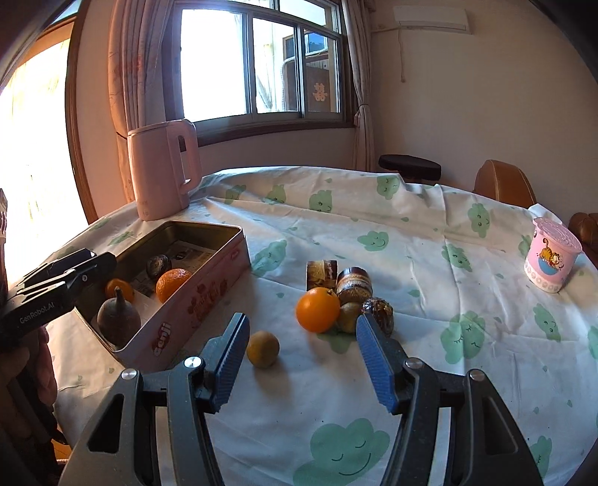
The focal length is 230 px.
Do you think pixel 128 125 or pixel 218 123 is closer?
pixel 128 125

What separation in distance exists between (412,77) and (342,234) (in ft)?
7.959

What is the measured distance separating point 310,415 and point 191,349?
11.6 centimetres

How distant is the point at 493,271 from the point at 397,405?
29.5cm

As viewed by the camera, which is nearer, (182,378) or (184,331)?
(182,378)

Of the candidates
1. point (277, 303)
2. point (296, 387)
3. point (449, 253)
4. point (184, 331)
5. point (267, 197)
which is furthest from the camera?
point (267, 197)

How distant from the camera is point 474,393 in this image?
0.170ft

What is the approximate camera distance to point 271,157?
58.34 inches

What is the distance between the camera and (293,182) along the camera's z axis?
0.425 metres

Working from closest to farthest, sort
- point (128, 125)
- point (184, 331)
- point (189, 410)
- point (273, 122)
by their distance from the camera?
point (189, 410) → point (184, 331) → point (128, 125) → point (273, 122)

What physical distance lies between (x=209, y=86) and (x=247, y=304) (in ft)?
4.757

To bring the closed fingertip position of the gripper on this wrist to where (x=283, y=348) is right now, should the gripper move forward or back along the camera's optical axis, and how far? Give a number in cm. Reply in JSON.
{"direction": "forward", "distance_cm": 4.9}

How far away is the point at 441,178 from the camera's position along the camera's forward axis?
1946 mm

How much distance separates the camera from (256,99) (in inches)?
49.26

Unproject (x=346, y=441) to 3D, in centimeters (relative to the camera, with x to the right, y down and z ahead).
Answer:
(2.9, 11.9, 11.1)

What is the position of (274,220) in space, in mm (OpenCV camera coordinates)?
(-46, -62, 378)

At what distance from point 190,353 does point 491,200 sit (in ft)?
1.652

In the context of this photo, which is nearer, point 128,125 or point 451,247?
point 451,247

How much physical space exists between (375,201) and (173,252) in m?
0.333

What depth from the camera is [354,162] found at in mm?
2206

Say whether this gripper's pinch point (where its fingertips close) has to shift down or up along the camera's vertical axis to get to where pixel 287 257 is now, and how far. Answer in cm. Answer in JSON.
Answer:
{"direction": "up", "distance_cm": 3.6}

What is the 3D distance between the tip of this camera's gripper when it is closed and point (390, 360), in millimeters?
61

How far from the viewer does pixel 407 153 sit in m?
2.074

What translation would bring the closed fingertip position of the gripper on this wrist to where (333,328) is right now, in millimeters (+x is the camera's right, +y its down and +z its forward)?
(26, 25, 65)

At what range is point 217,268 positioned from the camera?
21.9 cm

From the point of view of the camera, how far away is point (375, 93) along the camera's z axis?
192.5cm

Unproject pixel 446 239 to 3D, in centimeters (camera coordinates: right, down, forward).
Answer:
(22.8, -2.9, 30.9)
